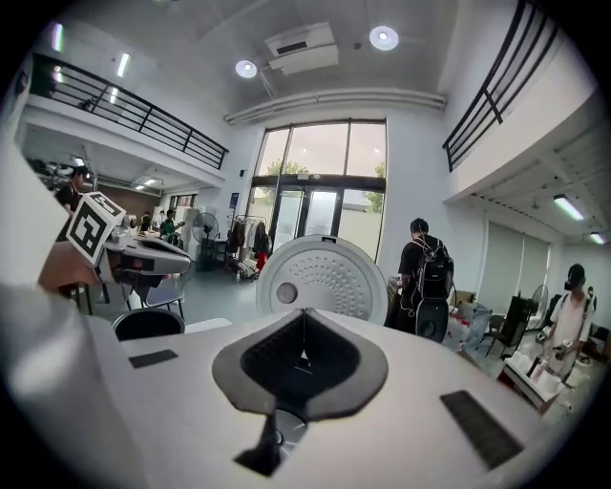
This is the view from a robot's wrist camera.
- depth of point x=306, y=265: 0.29 m
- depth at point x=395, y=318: 1.58 m
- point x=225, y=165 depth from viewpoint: 3.85 m
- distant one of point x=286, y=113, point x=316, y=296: Point x=286, y=113
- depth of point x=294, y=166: 3.48 m
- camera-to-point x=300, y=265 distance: 0.29 m
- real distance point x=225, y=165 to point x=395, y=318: 5.44 m
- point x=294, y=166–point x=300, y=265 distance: 3.73 m
